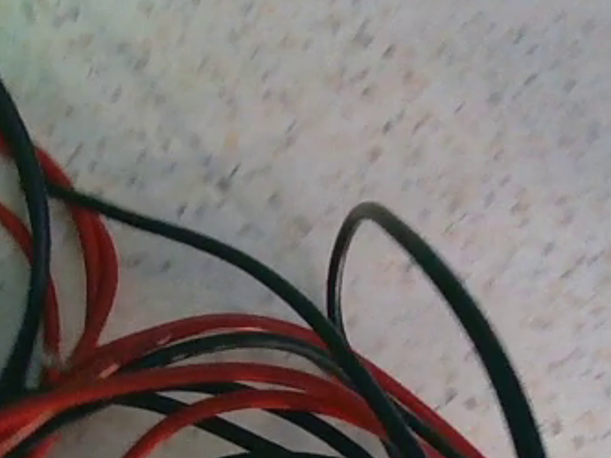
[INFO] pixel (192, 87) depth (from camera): 17.0 centimetres.
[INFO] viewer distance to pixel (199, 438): 14.3 centimetres.
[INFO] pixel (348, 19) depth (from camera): 19.2 centimetres.
